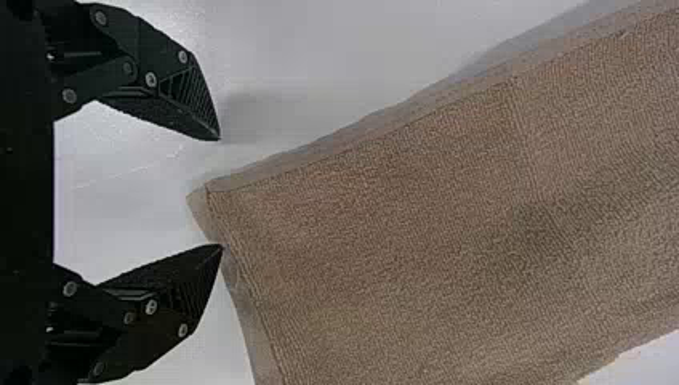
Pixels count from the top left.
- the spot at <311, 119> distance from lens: 19.6 cm.
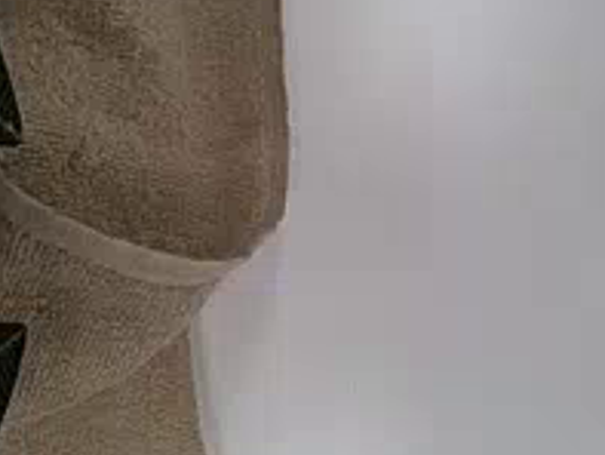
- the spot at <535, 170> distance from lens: 36.1 cm.
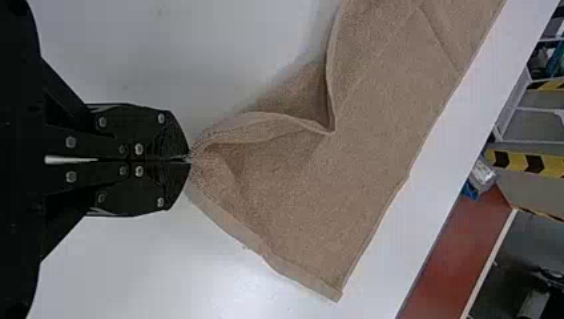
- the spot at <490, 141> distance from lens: 212.4 cm.
